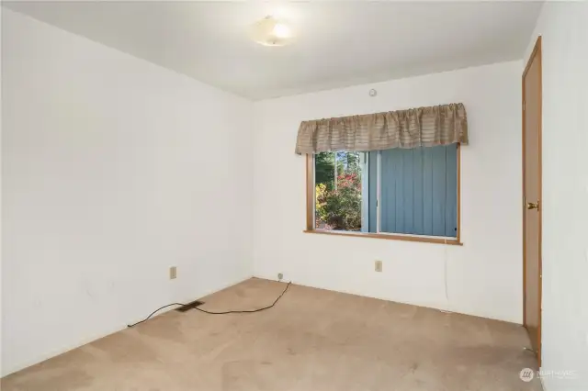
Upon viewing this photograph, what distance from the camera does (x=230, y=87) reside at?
371cm

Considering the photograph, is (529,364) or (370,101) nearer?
(529,364)

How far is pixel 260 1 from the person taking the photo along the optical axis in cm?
200

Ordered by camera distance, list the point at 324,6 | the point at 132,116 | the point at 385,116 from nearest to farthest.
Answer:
the point at 324,6, the point at 132,116, the point at 385,116

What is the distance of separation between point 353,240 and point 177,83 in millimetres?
2399

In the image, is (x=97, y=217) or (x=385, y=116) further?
(x=385, y=116)

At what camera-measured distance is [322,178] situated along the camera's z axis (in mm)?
4168

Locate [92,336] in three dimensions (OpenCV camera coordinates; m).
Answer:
(-1.53, 1.07, 2.56)

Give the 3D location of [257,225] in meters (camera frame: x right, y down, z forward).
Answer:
(-0.46, 0.38, 4.31)

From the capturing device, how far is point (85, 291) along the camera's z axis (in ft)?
8.29

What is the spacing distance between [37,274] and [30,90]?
1.21 m

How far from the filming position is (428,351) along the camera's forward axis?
239cm

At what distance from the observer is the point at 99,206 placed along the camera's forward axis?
2.61 metres

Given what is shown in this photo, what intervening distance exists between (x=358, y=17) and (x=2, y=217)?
255 centimetres

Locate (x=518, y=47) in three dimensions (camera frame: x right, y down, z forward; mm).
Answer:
(1729, -1142, 2604)

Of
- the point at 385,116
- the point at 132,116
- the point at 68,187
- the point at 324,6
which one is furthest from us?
the point at 385,116

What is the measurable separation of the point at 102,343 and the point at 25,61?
6.61 ft

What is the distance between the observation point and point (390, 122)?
11.0ft

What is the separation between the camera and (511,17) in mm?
2174

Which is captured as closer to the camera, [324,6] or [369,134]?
[324,6]

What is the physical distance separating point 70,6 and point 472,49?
9.29ft

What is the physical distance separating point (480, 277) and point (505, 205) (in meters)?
0.68

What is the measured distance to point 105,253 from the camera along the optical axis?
2658mm
